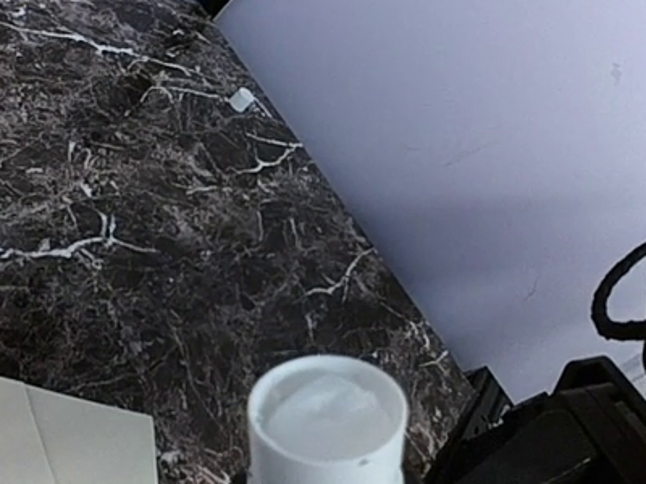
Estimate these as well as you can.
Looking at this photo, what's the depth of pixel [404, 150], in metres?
Its depth is about 0.77 metres.

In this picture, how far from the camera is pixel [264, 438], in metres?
I'd say 0.07 metres.

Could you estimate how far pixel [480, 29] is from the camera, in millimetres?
Maybe 690 millimetres.

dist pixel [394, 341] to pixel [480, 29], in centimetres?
About 42 centimetres apart.

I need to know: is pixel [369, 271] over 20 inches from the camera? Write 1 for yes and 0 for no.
1

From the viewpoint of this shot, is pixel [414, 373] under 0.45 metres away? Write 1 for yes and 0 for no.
0

